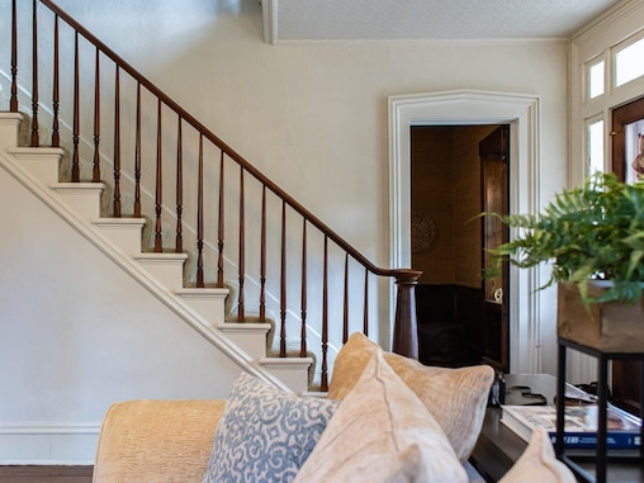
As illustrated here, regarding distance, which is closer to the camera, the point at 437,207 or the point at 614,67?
the point at 614,67

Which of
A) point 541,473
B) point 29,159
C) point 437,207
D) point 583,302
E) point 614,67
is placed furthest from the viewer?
point 437,207

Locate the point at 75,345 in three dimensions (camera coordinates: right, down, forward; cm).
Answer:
(-143, 60, 290)

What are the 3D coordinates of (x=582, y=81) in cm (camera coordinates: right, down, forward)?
(180, -111, 370)

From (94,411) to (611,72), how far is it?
12.5 feet

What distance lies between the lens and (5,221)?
2852 mm

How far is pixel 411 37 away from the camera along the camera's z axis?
3710mm

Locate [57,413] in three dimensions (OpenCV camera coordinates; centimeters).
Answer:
(-153, 100, 289)

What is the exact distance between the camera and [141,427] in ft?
4.72

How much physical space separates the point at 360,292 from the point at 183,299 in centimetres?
137

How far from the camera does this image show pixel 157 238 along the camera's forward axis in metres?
2.95

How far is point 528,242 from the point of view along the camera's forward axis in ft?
3.74

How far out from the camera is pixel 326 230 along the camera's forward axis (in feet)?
9.81

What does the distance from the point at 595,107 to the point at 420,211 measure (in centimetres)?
295

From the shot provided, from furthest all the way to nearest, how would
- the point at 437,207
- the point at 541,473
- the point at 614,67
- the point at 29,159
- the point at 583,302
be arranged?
the point at 437,207 > the point at 614,67 > the point at 29,159 > the point at 583,302 > the point at 541,473

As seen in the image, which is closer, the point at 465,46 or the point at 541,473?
the point at 541,473

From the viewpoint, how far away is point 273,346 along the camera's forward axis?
333 centimetres

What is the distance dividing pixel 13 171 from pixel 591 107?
3685 millimetres

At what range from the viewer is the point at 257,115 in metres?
3.74

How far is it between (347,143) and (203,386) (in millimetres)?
1974

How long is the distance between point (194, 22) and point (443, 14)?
1.75 metres

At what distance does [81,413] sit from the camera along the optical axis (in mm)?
2900
